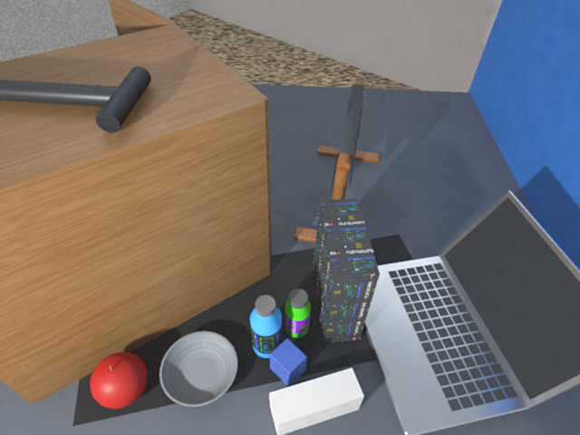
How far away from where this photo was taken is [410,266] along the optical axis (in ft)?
2.586

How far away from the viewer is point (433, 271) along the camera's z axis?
78.2 cm

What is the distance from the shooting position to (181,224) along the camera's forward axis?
1.828 ft

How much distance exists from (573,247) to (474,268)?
8.84 inches

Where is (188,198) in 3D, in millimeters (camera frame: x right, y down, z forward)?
(-137, -26, 534)

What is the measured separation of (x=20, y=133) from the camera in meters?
0.450

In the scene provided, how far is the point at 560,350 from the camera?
584 mm

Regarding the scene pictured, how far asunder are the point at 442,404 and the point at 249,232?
1.317ft

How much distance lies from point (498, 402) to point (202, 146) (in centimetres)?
58.1

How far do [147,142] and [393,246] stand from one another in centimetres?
56.4

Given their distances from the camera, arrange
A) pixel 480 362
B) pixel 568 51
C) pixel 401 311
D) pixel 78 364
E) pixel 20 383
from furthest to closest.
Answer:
pixel 568 51, pixel 401 311, pixel 480 362, pixel 78 364, pixel 20 383

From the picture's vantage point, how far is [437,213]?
91.2cm

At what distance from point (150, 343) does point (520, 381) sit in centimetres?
60.3

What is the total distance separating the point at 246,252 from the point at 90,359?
0.967 feet

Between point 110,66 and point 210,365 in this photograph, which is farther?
point 210,365

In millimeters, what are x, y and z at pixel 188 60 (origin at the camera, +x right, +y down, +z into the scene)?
(-150, -231, 584)

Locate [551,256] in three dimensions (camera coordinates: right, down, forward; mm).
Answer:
(408, 60, 621)

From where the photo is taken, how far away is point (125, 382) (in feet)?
1.870

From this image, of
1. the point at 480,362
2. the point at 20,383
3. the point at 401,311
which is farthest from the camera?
the point at 401,311

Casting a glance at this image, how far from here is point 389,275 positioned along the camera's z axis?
772 millimetres

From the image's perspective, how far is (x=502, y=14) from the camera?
1105 millimetres

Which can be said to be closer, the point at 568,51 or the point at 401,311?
the point at 401,311
